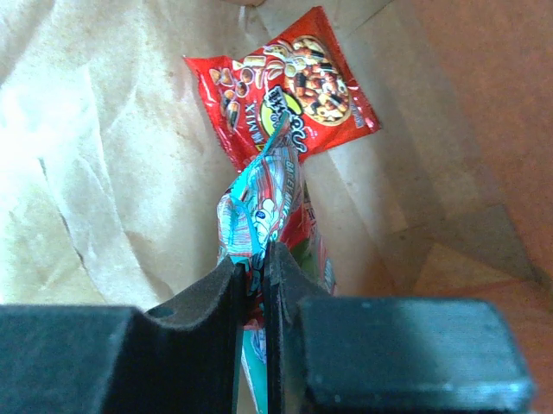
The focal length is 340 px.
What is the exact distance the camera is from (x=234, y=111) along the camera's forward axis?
26.5 centimetres

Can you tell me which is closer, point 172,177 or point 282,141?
point 282,141

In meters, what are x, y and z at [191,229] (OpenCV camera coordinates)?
(-0.067, 0.015, 0.266)

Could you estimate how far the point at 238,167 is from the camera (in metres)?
0.267

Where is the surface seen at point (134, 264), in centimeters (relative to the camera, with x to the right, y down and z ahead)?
(-10.7, 4.0, 25.3)

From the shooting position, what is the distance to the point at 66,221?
0.794 feet

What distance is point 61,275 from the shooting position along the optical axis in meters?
0.238

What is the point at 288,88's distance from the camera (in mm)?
265

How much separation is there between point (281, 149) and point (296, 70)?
12.4cm

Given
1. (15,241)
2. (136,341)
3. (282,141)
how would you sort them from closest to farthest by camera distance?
1. (136,341)
2. (282,141)
3. (15,241)

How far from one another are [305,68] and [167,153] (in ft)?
0.415

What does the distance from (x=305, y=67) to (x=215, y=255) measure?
16.4cm

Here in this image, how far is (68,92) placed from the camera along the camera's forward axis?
0.252m

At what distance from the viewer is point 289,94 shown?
26.6 centimetres

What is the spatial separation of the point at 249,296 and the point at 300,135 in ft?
0.580

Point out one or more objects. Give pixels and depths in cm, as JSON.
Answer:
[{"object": "red snack packet", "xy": [285, 90], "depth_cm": 26.6}, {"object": "crumpled teal snack packet", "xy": [263, 203], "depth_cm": 13.9}]

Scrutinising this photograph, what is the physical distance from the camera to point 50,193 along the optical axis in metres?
0.241

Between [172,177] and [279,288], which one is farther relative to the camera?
[172,177]
